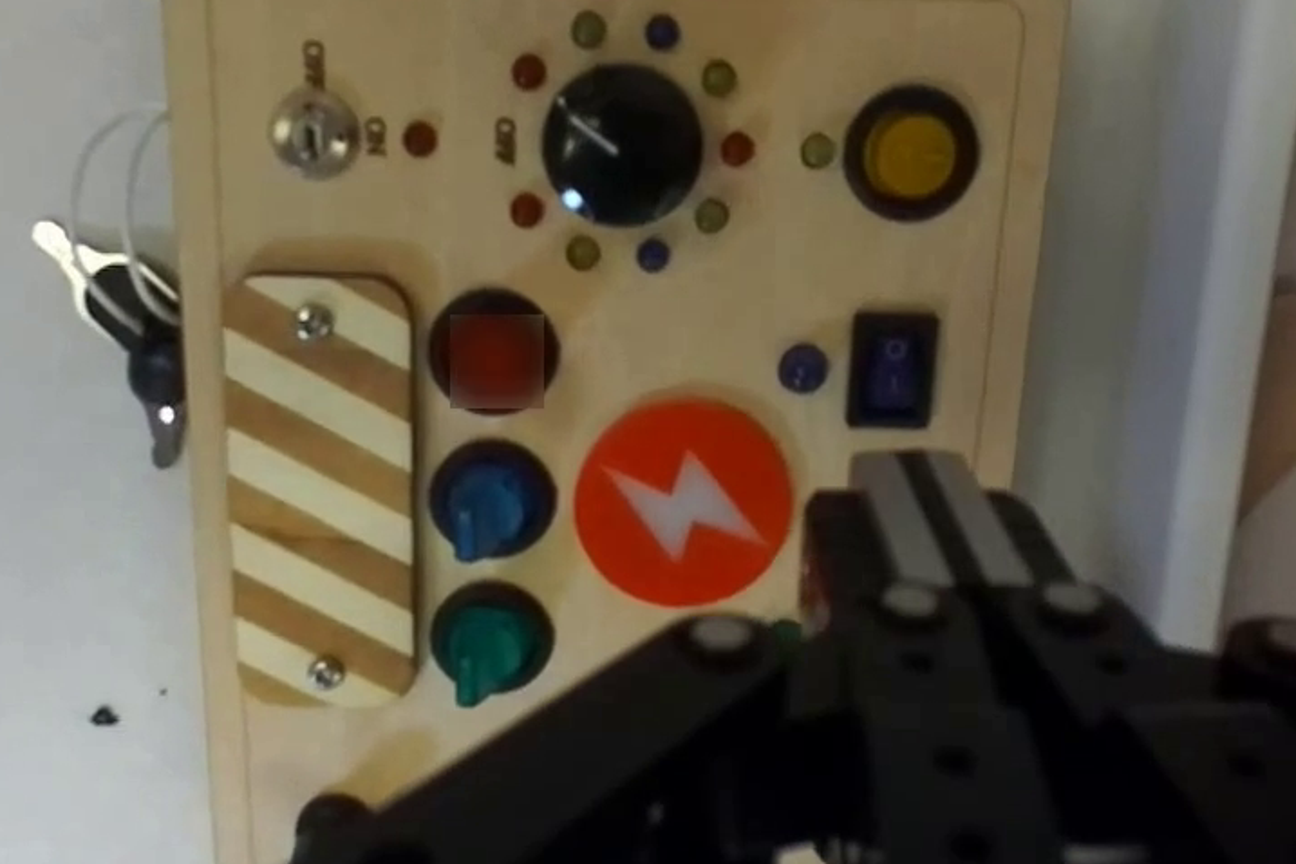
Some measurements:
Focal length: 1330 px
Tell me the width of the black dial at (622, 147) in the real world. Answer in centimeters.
The black dial at (622, 147): about 2.6 centimeters.
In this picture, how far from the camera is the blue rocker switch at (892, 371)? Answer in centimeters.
Its depth is about 23.6 centimeters.
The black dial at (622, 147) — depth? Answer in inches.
Looks like 8.5 inches.
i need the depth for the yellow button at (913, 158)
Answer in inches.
That's 8.9 inches.
